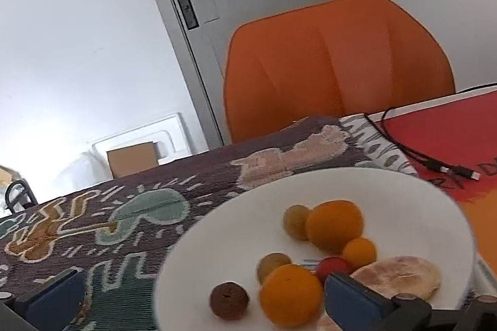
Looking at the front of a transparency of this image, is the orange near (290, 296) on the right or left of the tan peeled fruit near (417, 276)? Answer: left
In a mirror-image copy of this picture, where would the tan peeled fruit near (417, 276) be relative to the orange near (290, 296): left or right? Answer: left
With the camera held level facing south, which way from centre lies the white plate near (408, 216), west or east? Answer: west
